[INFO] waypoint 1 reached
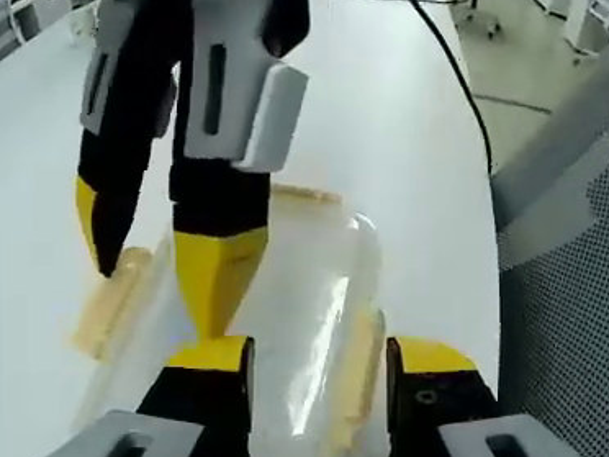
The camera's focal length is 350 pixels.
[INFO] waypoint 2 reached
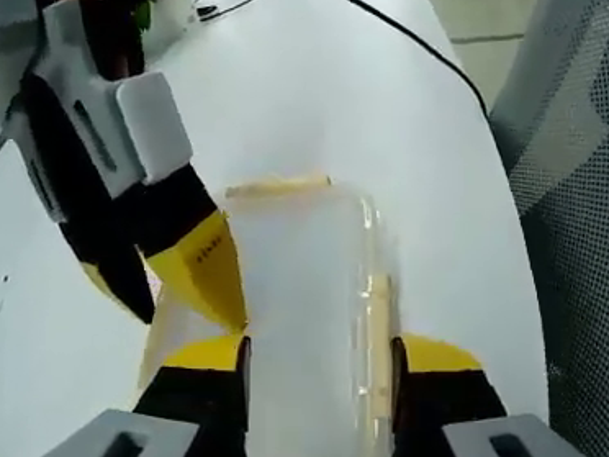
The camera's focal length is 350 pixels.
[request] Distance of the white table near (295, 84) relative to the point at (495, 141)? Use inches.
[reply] 9.1 in.
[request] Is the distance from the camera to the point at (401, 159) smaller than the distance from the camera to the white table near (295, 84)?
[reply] Yes.
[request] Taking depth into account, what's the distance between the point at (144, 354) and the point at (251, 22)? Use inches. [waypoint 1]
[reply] 8.0 in.
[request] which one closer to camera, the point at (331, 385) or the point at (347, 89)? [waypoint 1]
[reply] The point at (331, 385).
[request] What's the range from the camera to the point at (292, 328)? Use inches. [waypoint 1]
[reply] 8.4 in.
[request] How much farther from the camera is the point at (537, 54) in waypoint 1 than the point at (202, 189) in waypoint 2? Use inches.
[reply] 81.0 in.
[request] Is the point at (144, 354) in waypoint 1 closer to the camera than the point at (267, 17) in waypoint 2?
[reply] Yes.
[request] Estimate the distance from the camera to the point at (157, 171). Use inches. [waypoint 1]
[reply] 11.9 in.
